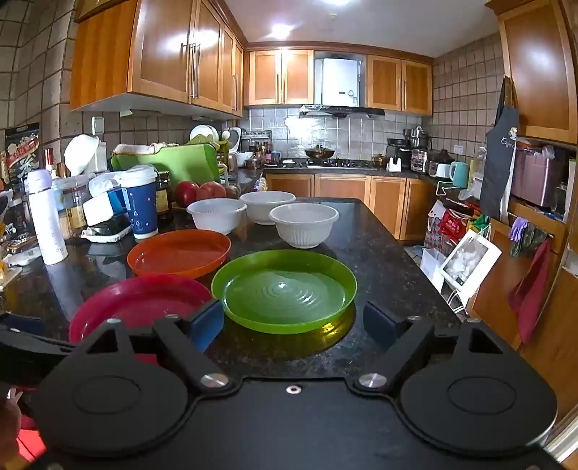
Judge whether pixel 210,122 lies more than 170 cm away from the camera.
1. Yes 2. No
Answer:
1
